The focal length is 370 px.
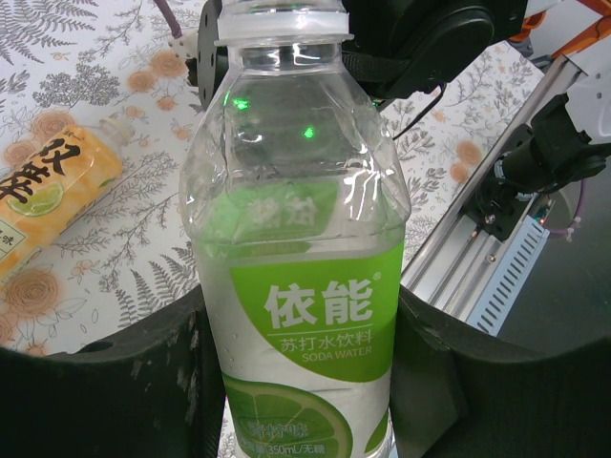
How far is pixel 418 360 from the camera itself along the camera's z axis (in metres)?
0.083

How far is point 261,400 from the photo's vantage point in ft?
0.332

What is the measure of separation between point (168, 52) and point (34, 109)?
0.160 m

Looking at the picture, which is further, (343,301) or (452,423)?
(343,301)

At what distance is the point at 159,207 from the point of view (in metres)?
0.386

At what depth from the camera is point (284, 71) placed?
8.8 centimetres

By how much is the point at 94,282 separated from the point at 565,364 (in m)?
0.381

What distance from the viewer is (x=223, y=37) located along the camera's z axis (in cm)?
8.9

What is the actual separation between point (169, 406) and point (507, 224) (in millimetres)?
501

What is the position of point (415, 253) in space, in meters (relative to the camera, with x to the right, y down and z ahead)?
(0.135, 0.028, 0.444)

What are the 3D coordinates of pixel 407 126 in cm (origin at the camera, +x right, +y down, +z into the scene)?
(14.1, -13.9, 50.0)

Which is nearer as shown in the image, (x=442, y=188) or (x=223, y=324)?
(x=223, y=324)

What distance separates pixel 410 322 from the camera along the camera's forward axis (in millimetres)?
92

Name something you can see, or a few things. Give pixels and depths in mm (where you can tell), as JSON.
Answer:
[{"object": "amber bottle", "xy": [48, 200], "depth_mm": 308}, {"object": "clear soda bottle", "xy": [296, 191]}]

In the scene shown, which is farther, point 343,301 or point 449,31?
point 449,31

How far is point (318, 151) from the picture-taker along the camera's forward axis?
84mm

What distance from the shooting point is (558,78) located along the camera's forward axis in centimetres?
62.7

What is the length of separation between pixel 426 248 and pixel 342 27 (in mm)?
392
